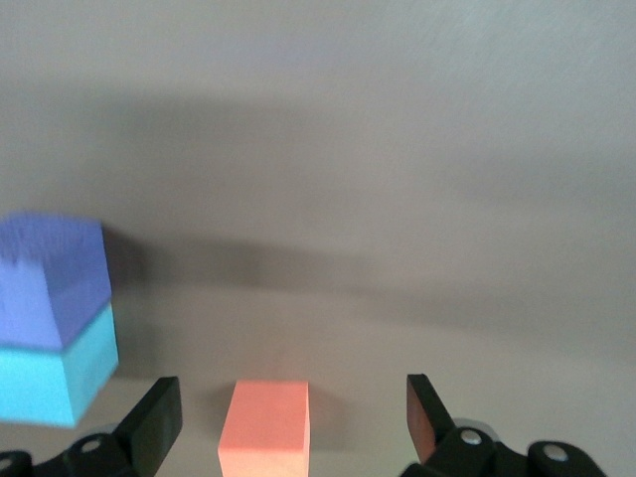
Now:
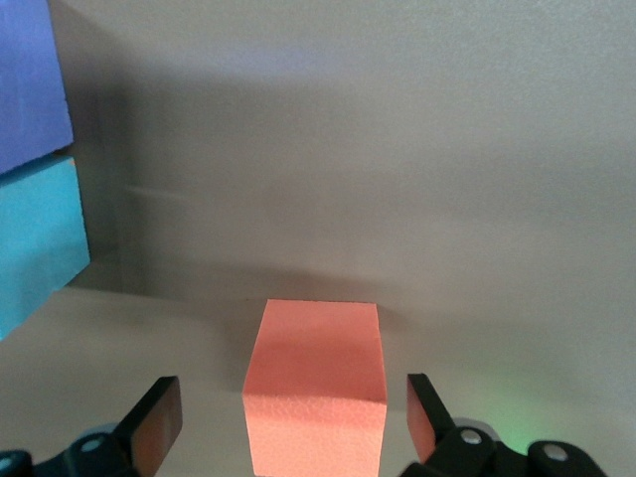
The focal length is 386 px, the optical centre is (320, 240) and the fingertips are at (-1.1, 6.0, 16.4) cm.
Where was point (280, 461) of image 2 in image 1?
out of view
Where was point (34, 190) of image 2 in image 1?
[90, 332]
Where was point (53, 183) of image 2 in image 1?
[100, 322]
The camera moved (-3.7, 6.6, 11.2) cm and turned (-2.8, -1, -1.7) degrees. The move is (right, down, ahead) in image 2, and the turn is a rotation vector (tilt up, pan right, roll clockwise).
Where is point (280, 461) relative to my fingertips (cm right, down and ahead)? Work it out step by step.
Match in image 1: out of view, so can't triangulate
Estimated depth ≈ 16.9 cm
Right of the camera = (x − centre x) × depth / focal length = (280 − 320) × 16.9 / 386 = -1.8 cm
Down from the camera = (y − centre y) × depth / focal length = (461 − 240) × 16.9 / 386 = 9.7 cm
From the fingertips = (right, down, depth) − fingertips = (-1.8, 9.7, 16.9) − (-1.1, 6.0, 16.4) = (-0.7, 3.7, 0.5) cm
Would closing now pinch that exact spot? no
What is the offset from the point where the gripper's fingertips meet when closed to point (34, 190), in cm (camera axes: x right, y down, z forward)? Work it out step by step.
Match in image 1: (90, 332)
Lens distortion: small
Without the rotation = (90, 332) rotated by (2.8, 1, 1.7) degrees = (99, 305)
Disparity in y = 305 − 190 = 115 px
Pixels from centre = 305 − 240 = 65 px
Depth = (focal length × move down − pixels from centre × move ahead) / disparity = (386 × 6.6 − 65 × 11.2) / 115 = (2547.6 − 728) / 115 = 1819.6 / 115 = 15.8 cm
Right of the camera ≈ -11.9 cm
Down from the camera ≈ -2.1 cm
From the fingertips = (right, down, depth) − fingertips = (-11.9, -2.1, 15.8) − (-1.1, 6.0, 16.4) = (-10.8, -8.1, -0.6) cm
Would closing now pinch that exact spot? no
